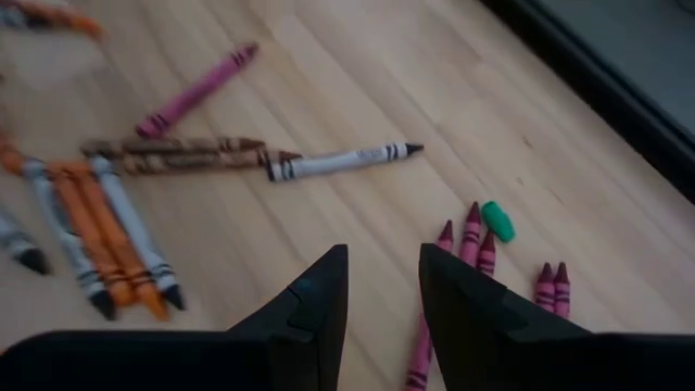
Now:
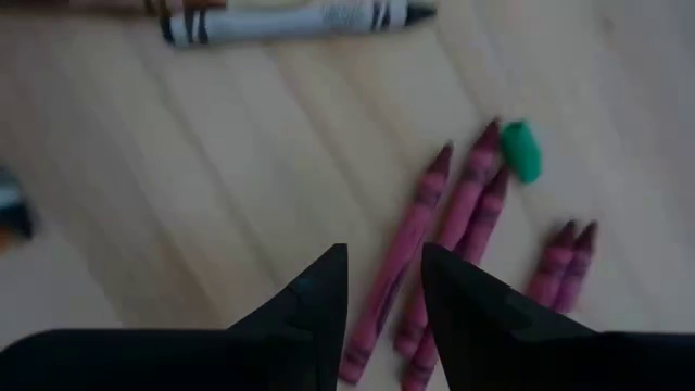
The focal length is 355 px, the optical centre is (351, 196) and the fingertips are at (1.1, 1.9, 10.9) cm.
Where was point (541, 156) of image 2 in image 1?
[512, 223]
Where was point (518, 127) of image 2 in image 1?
[492, 204]
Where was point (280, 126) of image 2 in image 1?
[338, 222]
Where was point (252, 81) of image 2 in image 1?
[319, 197]
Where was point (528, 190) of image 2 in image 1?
[509, 247]
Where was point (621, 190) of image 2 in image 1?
[575, 239]
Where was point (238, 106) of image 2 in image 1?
[311, 213]
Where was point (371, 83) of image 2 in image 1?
[392, 190]
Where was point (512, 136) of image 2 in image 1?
[489, 210]
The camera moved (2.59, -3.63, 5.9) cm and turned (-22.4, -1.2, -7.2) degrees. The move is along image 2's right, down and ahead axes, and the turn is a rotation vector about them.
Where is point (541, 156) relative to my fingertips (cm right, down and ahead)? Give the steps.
In image 1: (512, 223)
Lens distortion: small
With the camera's turn undone = (512, 223) rotated by (22.4, 1.2, 7.2) degrees = (531, 102)
Parallax in y = 102 - 156 = -54 px
Pixels from centre = 102 - 196 = -94 px
Depth = (focal length · move down - pixels from centre · move ahead) / parallax = (355 · (-3.63) - (-94) · 5.9) / (-54) = (-1288.65 - (-554.6)) / (-54) = -734.05 / (-54) = 13.6 cm
Right of the camera = (x - centre x) · depth / focal length = (541 - 351) · 13.6 / 355 = 7.3 cm
Down from the camera = (y - centre y) · depth / focal length = (156 - 196) · 13.6 / 355 = -1.5 cm
Offset = (right, down, depth) - fingertips = (7.3, -1.5, 13.6) - (1.1, 1.9, 10.9) = (6.2, -3.4, 2.7) cm
Would the fingertips close on that exact spot? no
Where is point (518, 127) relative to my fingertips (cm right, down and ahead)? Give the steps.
In image 1: (492, 204)
Lens distortion: small
With the camera's turn undone = (492, 204) rotated by (22.4, 1.2, 7.2) degrees = (517, 79)
Parallax in y = 79 - 127 = -48 px
Pixels from centre = 79 - 196 = -117 px
Depth = (focal length · move down - pixels from centre · move ahead) / parallax = (355 · (-3.63) - (-117) · 5.9) / (-48) = (-1288.65 - (-690.3)) / (-48) = -598.35 / (-48) = 12.5 cm
Right of the camera = (x - centre x) · depth / focal length = (518 - 351) · 12.5 / 355 = 5.9 cm
Down from the camera = (y - centre y) · depth / focal length = (127 - 196) · 12.5 / 355 = -2.4 cm
Offset = (right, down, depth) - fingertips = (5.9, -2.4, 12.5) - (1.1, 1.9, 10.9) = (4.8, -4.3, 1.6) cm
Would the fingertips close on that exact spot? no
